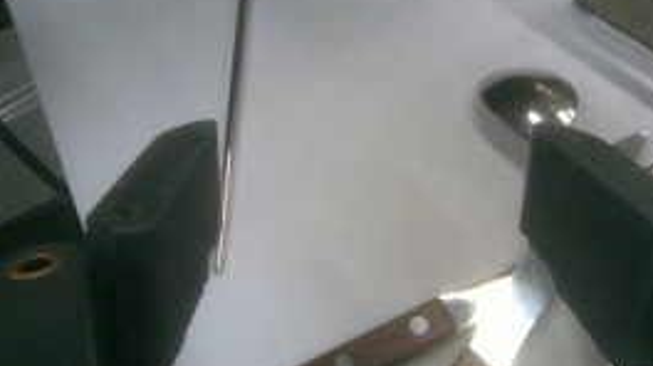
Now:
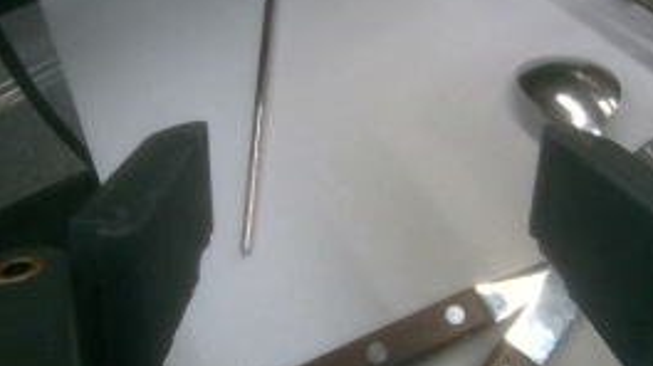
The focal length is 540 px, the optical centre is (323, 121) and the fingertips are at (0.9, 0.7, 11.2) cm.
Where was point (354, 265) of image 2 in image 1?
[327, 279]
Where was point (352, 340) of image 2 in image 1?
[322, 353]
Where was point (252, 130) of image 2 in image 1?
[224, 150]
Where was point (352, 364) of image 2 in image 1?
out of view
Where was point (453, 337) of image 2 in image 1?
[418, 347]
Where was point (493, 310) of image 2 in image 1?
[456, 320]
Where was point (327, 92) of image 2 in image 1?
[298, 111]
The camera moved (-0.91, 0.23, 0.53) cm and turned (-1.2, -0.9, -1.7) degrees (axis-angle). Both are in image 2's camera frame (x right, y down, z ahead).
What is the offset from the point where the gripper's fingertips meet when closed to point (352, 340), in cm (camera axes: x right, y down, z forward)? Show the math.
In image 1: (322, 353)
Lens distortion: small
Without the rotation = (322, 353) rotated by (1.2, 0.9, 1.7) degrees = (324, 340)
Parallax in x = 324 - 352 = -28 px
Pixels from centre = 324 - 323 = 1 px
Depth = (focal length * move right - pixels from centre * move ahead) / parallax = (540 * (-0.91) - 1 * 0.53) / (-28) = (-491.4 - 0.53) / (-28) = -491.93 / (-28) = 17.6 cm
Right of the camera = (x - centre x) * depth / focal length = (352 - 323) * 17.6 / 540 = 0.9 cm
Down from the camera = (y - centre y) * depth / focal length = (340 - 121) * 17.6 / 540 = 7.1 cm
From the fingertips = (right, down, depth) - fingertips = (0.9, 7.1, 17.6) - (0.9, 0.7, 11.2) = (0.0, 6.4, 6.4) cm
Would the fingertips close on that exact spot? no
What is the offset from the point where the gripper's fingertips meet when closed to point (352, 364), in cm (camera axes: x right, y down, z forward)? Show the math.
In image 1: out of view, so can't triangulate
Depth by eye: about 16.1 cm
Right of the camera = (x - centre x) * depth / focal length = (352 - 323) * 16.1 / 540 = 0.9 cm
Down from the camera = (y - centre y) * depth / focal length = (364 - 121) * 16.1 / 540 = 7.2 cm
From the fingertips = (right, down, depth) - fingertips = (0.9, 7.2, 16.1) - (0.9, 0.7, 11.2) = (0.0, 6.5, 4.9) cm
Would the fingertips close on that exact spot? no
